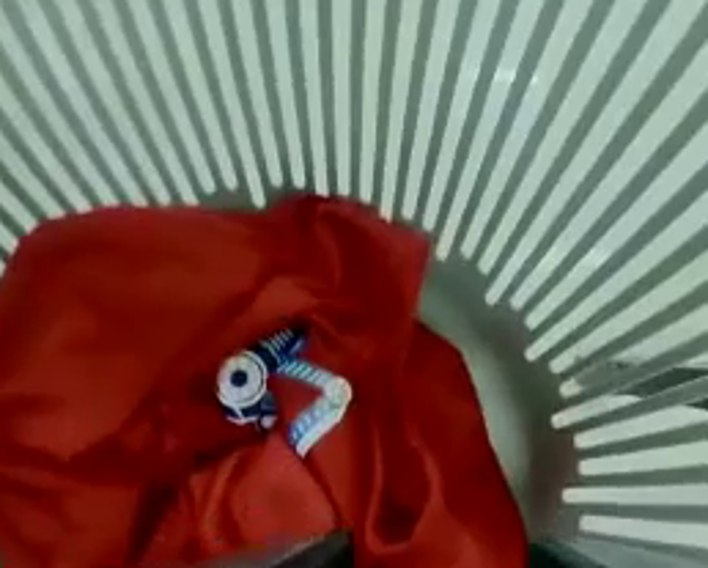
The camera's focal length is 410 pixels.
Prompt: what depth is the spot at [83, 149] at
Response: 7.3in

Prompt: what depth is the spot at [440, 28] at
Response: 5.3in

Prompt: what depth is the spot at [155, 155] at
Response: 8.1in

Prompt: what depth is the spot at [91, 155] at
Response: 7.5in

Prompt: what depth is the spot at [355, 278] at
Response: 8.4in

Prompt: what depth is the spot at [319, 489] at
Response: 6.1in

